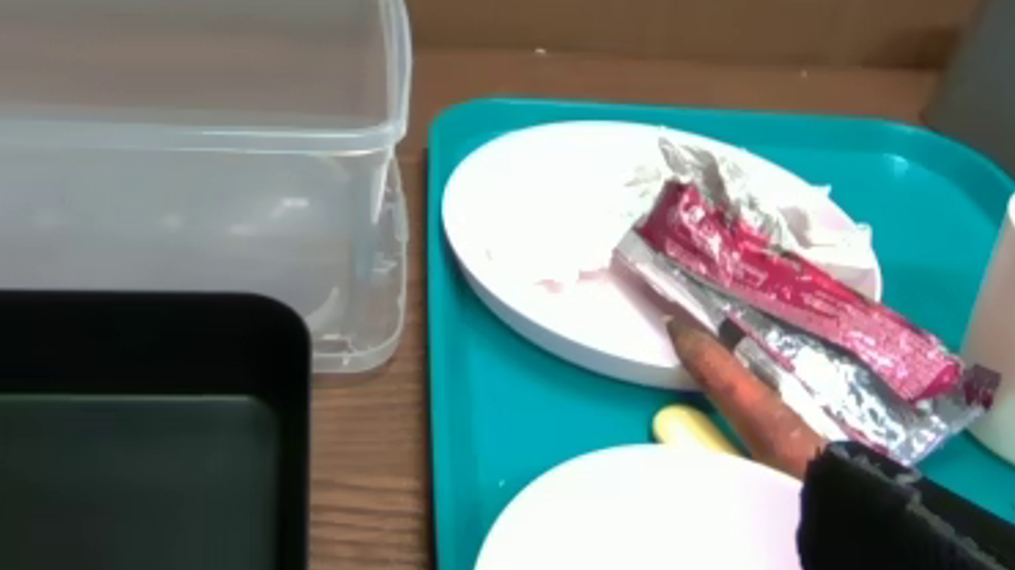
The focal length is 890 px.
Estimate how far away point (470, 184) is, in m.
0.41
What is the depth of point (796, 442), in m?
0.27
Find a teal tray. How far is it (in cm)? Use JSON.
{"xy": [528, 409], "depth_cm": 32.1}
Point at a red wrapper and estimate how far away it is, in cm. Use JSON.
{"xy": [692, 231], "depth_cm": 34.8}
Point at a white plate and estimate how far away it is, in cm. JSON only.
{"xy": [648, 524], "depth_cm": 24.2}
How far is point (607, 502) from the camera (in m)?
0.24
